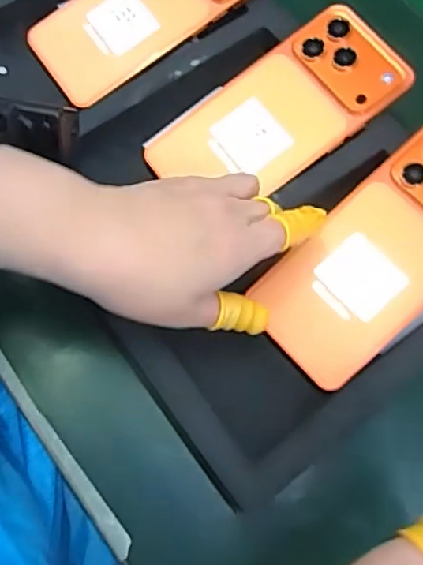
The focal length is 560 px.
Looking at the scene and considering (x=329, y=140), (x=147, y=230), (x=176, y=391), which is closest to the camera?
(x=147, y=230)

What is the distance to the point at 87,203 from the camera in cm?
25.2

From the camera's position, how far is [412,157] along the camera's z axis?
13.37 inches

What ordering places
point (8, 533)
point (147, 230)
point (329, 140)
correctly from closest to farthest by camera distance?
point (8, 533) → point (147, 230) → point (329, 140)

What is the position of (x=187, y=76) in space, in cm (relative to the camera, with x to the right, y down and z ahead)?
(-1.6, -13.5, 36.4)

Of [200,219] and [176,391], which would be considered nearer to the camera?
[200,219]

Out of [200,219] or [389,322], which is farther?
[389,322]

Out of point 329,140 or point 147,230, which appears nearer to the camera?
point 147,230

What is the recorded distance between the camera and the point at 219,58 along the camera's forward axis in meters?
0.370

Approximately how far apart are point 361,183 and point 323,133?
39 mm

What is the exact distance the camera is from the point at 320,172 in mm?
344

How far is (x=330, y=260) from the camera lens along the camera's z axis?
32.8cm

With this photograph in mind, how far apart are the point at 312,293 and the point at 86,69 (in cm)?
21.5

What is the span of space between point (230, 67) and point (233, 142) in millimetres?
55

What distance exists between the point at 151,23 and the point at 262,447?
0.283 m

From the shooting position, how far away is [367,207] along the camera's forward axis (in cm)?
33.5

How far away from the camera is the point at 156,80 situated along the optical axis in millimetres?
361

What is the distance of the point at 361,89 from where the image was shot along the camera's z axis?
0.351 m

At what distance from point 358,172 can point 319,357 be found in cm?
11.7

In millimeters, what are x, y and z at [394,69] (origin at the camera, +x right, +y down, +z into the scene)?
(113, -132, 351)

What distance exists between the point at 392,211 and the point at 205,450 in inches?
6.91

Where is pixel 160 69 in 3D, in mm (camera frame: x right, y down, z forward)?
(-34, -140, 364)

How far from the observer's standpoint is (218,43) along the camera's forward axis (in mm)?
373
